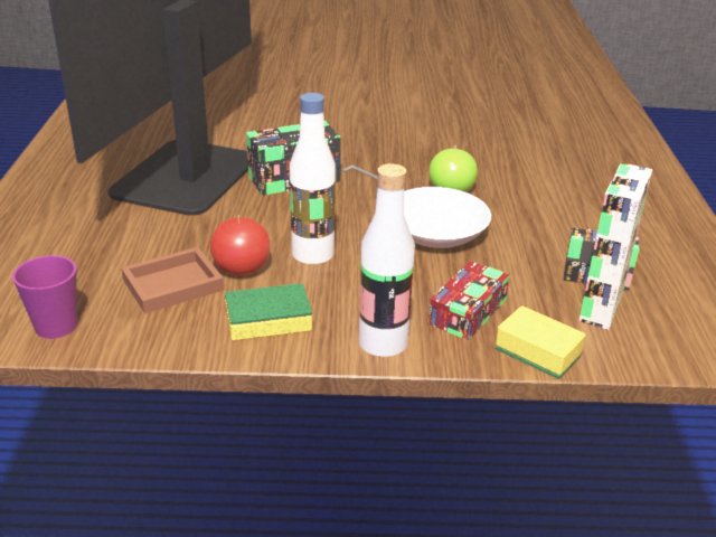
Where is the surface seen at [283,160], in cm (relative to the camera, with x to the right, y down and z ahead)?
(-11.5, -16.7, 131.6)

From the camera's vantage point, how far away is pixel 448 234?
124.1 cm

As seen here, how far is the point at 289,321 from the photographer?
1.030 meters

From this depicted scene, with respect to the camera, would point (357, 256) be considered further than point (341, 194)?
No

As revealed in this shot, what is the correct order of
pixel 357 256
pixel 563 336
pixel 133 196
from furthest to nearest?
1. pixel 133 196
2. pixel 357 256
3. pixel 563 336

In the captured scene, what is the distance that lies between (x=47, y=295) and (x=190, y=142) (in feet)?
1.347

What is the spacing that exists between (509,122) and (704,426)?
0.978m

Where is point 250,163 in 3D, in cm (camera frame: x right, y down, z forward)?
(-17.3, -16.8, 136.1)

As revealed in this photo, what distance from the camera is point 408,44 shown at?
6.412 feet

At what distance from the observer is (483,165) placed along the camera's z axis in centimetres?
144.3

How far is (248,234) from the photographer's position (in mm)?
1105

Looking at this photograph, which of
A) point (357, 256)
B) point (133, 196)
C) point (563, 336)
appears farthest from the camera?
point (133, 196)

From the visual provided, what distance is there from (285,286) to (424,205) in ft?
1.014

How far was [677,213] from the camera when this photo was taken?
131.9 centimetres

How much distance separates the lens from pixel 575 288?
1140mm

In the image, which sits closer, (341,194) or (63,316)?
(63,316)

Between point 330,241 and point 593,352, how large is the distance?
380 mm

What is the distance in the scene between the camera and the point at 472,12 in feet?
7.117

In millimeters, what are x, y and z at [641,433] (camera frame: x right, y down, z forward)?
(679, 395, 2035)

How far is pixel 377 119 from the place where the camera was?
1.593 metres

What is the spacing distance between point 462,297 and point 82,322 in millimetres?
471

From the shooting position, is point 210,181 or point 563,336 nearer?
point 563,336

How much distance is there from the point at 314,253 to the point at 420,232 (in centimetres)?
17.3
